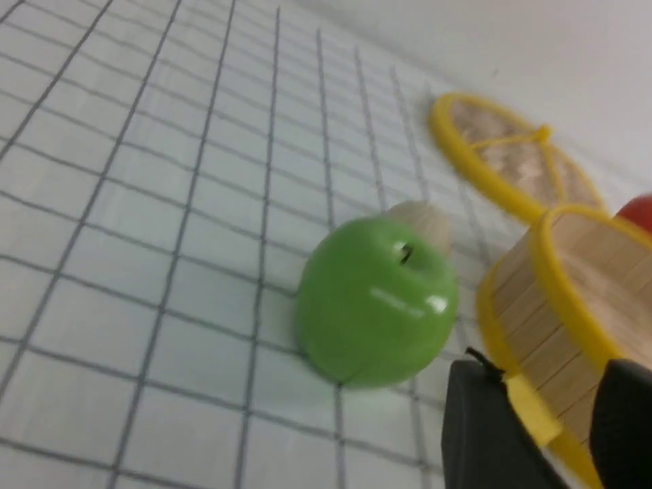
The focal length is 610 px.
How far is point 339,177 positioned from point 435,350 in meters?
0.204

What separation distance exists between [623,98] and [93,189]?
2.366 ft

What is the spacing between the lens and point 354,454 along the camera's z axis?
0.283m

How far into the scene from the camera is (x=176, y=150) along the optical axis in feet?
1.258

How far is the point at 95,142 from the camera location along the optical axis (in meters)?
0.349

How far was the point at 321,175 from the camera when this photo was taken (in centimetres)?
45.2

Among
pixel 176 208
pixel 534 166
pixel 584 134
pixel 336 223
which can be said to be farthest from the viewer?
pixel 584 134

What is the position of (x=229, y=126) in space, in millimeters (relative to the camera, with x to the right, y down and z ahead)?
(-69, -84, 436)

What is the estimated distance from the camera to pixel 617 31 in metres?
0.751

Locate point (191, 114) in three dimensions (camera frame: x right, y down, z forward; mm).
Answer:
(-93, -90, 423)

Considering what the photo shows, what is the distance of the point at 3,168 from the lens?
0.982ft

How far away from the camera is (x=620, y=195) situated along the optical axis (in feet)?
2.592

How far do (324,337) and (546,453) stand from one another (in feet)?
0.538

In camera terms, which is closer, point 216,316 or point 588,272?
point 216,316

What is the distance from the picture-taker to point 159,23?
1.642 feet

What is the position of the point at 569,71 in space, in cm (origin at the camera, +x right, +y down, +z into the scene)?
(30.4, -21.6, 78.2)

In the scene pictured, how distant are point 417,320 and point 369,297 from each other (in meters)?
0.024

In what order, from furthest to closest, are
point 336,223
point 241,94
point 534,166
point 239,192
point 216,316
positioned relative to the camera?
point 534,166 → point 241,94 → point 336,223 → point 239,192 → point 216,316

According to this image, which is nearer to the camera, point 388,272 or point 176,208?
point 388,272

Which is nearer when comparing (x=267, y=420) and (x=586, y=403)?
(x=267, y=420)

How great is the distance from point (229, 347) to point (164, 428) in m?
0.056

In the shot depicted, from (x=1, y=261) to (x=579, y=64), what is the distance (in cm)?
72.4

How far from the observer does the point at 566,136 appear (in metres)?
0.837
